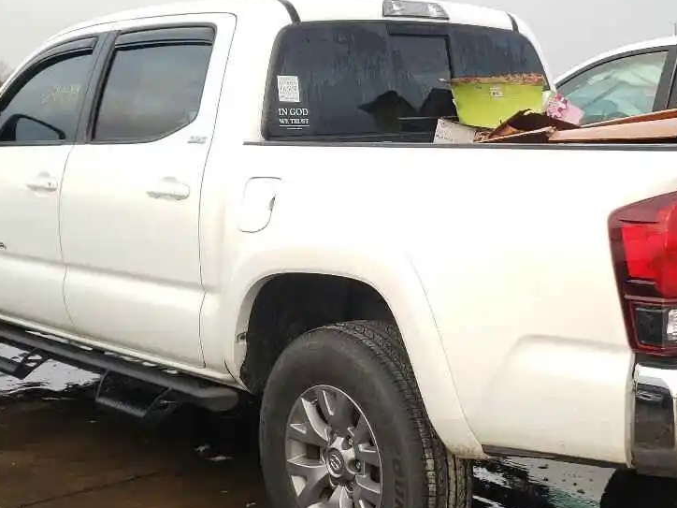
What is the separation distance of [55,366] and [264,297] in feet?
11.1

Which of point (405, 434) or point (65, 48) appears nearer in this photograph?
point (405, 434)

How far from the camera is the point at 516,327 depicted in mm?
2840

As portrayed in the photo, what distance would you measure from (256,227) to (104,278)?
1.05 meters

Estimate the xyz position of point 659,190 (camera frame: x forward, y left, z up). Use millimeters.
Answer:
(2528, -768, 151)

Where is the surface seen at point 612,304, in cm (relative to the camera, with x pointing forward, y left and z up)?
(262, -67, -12)

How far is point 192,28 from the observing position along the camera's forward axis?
165 inches

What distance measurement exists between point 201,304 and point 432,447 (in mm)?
1139

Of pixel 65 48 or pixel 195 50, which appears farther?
pixel 65 48

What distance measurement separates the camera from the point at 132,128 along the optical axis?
4.38m

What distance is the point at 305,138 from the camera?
387cm

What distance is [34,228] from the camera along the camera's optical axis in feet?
16.0

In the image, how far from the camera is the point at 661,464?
8.51ft

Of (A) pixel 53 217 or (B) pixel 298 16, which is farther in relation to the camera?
(A) pixel 53 217

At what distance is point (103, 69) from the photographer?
4.65 m

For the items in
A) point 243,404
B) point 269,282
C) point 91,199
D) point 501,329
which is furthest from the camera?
point 243,404

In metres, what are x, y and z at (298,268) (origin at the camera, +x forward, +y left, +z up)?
(3.44, 0.12, -0.05)

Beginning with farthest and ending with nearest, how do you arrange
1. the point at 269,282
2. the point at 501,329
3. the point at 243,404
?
the point at 243,404, the point at 269,282, the point at 501,329

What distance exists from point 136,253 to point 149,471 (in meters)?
1.08

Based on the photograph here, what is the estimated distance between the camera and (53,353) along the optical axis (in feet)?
16.0

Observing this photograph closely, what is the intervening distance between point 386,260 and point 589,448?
0.81 m

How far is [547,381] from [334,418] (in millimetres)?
866

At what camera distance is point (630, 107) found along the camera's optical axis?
6.74 metres
